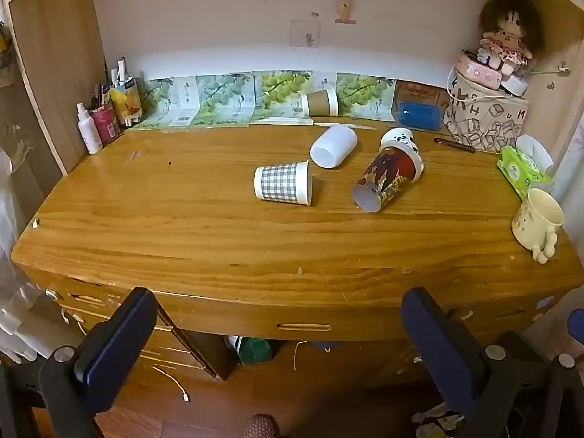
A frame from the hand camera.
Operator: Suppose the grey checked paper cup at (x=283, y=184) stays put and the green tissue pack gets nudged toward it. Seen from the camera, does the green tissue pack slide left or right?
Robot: left
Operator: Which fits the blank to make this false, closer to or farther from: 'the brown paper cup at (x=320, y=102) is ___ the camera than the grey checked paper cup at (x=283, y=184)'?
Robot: closer to
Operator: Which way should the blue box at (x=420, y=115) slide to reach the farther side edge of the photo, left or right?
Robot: left
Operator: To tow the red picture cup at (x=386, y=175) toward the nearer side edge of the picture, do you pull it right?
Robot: yes
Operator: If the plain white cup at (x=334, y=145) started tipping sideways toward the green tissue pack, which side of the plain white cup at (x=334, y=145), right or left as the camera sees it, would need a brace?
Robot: right
